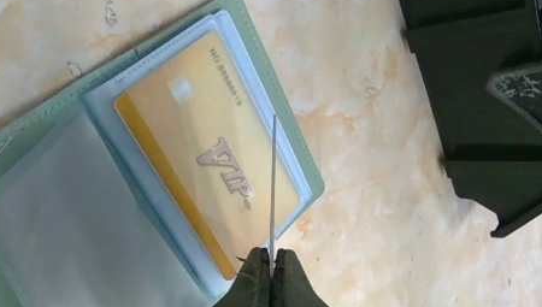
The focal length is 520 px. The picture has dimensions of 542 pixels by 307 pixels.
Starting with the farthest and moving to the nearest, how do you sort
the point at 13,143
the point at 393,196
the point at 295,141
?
the point at 393,196
the point at 295,141
the point at 13,143

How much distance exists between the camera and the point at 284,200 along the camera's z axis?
0.232m

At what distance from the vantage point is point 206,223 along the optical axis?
0.202 m

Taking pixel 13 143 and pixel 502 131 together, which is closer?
pixel 13 143

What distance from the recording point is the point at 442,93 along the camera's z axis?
13.04 inches

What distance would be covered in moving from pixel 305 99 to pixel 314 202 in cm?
5.2

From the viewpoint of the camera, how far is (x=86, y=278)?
180mm

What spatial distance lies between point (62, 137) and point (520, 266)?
41.6cm

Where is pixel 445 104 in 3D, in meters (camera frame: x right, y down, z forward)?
(0.111, -0.031, 0.334)

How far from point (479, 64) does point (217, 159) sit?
0.592 ft

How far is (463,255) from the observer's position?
0.375 m

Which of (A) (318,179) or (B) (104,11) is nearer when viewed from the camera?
(B) (104,11)

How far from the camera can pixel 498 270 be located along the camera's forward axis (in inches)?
16.43

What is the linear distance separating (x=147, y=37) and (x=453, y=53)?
0.190 m

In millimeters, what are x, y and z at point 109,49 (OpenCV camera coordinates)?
(-58, -37, 189)

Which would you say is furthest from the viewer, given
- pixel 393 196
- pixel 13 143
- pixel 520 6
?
pixel 393 196

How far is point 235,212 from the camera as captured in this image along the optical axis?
0.694ft

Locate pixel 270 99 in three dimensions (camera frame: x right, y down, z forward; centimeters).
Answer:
(0.0, -2.4, 23.5)

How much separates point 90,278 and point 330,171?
0.446 ft

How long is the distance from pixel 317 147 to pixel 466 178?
0.456 feet

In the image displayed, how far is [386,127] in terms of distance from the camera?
307 millimetres

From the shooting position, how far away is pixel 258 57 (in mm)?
230

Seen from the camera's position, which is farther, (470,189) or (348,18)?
(470,189)
